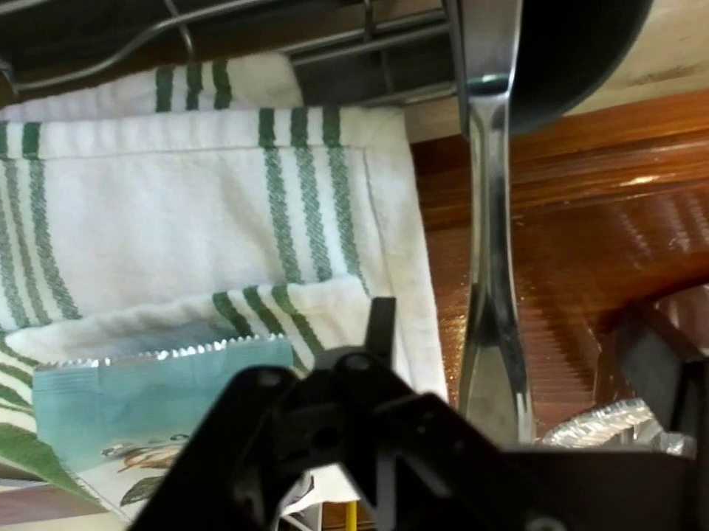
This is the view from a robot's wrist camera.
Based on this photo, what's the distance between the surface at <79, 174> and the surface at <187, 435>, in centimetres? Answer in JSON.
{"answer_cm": 10.4}
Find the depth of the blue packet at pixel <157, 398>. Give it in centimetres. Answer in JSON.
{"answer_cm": 20.2}
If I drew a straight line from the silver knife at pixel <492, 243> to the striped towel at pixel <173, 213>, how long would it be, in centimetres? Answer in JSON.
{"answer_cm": 11.8}
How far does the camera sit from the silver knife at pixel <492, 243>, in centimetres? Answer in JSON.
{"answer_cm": 16.0}
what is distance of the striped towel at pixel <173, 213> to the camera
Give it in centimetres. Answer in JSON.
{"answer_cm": 20.6}
